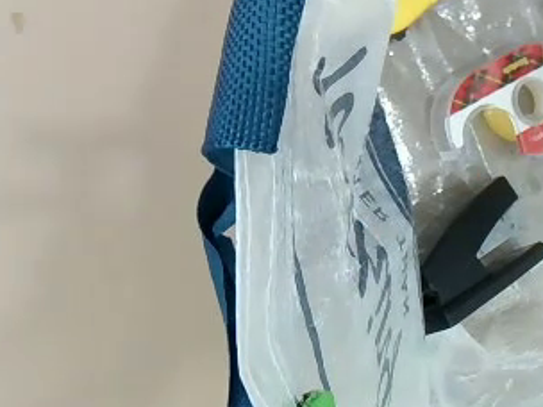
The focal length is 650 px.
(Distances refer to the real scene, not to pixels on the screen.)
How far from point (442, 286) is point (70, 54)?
240 millimetres

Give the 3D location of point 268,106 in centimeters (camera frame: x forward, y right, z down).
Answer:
(13.0, -0.1, -2.0)

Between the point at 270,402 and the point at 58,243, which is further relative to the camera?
the point at 58,243

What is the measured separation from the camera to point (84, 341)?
1.199 feet

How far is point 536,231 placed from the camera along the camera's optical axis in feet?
1.134

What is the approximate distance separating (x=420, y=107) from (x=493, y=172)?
0.055m

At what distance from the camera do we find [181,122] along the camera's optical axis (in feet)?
1.186

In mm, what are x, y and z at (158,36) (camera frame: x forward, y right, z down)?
(357, -65, -95)

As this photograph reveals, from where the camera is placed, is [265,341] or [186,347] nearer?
[265,341]

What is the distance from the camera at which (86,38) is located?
0.354m

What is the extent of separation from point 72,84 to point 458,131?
8.59 inches

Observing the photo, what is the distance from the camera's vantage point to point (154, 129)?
0.361 m

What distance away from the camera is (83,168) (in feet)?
1.178

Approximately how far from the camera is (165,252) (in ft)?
1.200

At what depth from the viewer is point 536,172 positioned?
346 mm

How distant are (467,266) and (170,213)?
16.6cm

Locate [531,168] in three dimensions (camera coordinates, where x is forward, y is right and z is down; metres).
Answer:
(0.346, 0.146, -0.022)

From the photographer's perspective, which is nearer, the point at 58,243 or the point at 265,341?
the point at 265,341

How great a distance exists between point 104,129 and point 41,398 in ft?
0.544

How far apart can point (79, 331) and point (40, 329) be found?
0.080ft

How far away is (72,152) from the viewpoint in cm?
35.8
